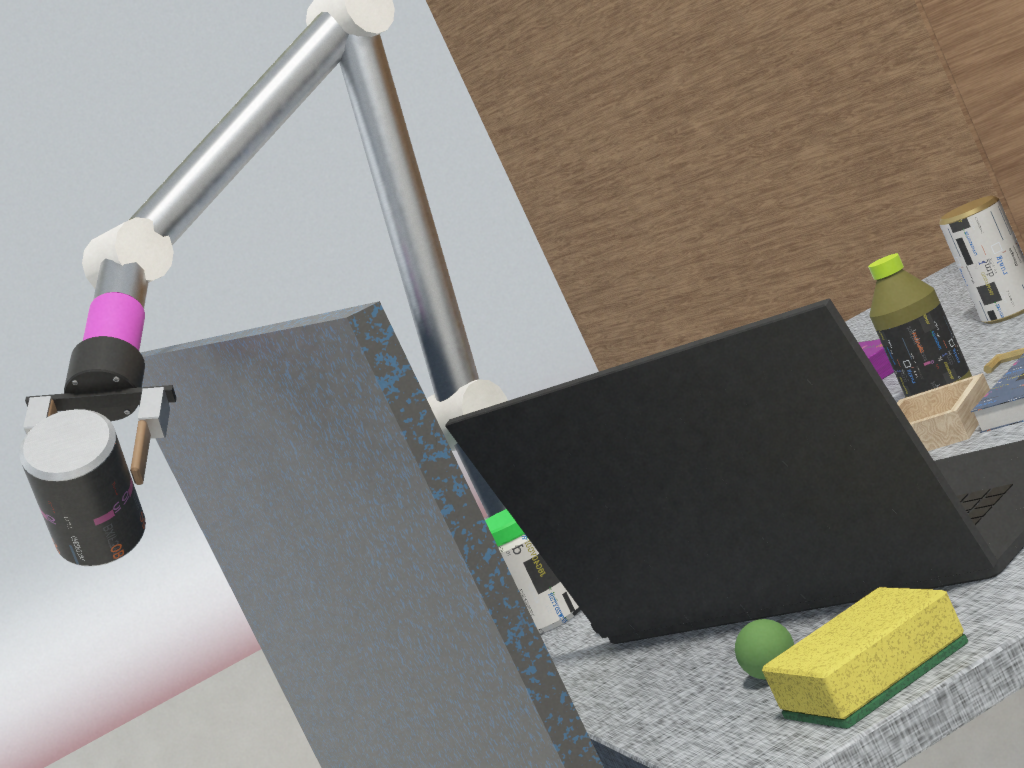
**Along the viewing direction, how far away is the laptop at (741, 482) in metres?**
1.27 m

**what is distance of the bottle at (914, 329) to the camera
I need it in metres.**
1.69 m

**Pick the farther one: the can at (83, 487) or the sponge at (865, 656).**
The can

